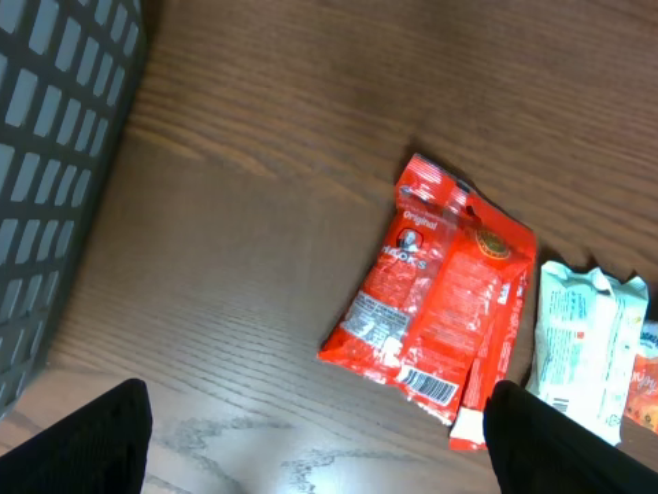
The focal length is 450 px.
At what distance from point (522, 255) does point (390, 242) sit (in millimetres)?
97

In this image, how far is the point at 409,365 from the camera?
0.32 m

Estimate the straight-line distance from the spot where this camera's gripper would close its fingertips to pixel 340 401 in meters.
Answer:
0.27

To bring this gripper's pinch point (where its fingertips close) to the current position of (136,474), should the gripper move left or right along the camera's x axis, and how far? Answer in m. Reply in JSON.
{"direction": "left", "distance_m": 0.036}

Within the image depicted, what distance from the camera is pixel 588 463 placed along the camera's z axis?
6.3 cm

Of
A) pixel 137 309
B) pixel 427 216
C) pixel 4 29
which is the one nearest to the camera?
pixel 4 29

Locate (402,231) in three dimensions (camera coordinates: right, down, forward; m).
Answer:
(0.051, -0.011, 0.314)

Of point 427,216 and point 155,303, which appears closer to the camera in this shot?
point 427,216

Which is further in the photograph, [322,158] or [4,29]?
[322,158]

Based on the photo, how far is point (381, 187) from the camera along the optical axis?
1.135ft

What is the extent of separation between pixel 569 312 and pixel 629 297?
4.8 centimetres

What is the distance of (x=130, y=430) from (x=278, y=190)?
269mm

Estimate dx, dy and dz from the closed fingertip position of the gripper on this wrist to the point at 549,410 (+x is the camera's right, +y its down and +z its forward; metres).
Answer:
(0.042, -0.005, -0.017)

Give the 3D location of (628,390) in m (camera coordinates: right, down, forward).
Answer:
(0.218, 0.104, 0.328)

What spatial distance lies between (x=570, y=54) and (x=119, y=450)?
0.40 meters

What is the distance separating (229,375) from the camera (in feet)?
1.13

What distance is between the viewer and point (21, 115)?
0.20m

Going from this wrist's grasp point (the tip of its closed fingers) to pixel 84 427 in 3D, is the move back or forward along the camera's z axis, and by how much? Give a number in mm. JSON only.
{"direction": "back", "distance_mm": 24}

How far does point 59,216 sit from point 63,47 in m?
0.10

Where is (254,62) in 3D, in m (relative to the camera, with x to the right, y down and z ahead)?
(-0.059, -0.144, 0.344)

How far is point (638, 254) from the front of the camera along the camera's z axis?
1.143 ft

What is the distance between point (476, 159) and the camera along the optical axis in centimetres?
34.7

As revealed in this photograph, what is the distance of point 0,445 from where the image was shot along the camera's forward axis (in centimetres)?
34.2

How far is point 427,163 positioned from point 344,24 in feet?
0.42

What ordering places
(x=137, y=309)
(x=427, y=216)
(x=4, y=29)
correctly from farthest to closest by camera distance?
(x=137, y=309) > (x=427, y=216) > (x=4, y=29)

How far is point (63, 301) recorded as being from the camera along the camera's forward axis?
0.34m
